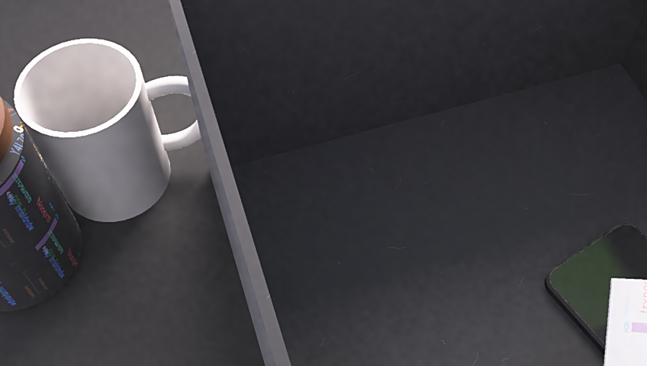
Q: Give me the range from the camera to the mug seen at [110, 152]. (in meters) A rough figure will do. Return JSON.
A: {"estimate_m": 0.45}
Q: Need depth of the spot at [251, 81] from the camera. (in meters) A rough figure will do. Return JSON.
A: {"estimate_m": 0.46}
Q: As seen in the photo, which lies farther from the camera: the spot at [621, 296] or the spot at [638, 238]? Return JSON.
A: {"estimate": "spot at [638, 238]"}
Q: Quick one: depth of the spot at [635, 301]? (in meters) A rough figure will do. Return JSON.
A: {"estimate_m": 0.41}
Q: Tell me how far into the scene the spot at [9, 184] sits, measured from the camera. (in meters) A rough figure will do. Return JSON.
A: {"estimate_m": 0.39}
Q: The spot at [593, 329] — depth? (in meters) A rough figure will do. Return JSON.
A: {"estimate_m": 0.45}
